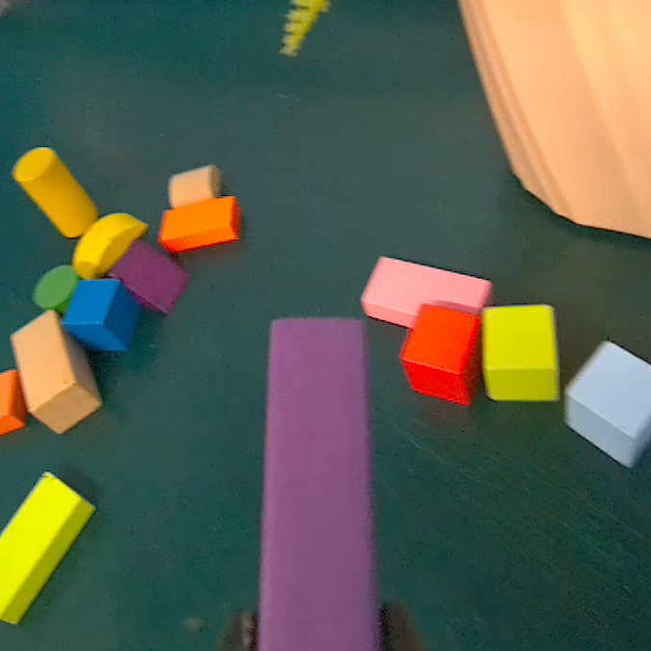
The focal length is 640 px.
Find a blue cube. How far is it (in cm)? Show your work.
Location: (621, 397)
Endpoints: (589, 441), (646, 363)
Span in pixels = sqrt((646 - 589)**2 + (441 - 363)**2) = 97 px
True span ~ 3.8 cm
Distance = focal length * true span / span in pixels = 640 * 3.8 / 97 = 25.1 cm
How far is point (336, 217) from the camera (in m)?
0.409
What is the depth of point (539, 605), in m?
0.255
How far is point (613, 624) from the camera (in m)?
0.245
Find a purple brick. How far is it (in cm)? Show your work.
Location: (315, 632)
Endpoints: (261, 589), (376, 593)
Span in pixels = sqrt((376 - 261)**2 + (593 - 589)**2) = 115 px
True span ~ 1.5 cm
Distance = focal length * true span / span in pixels = 640 * 1.5 / 115 = 8.3 cm
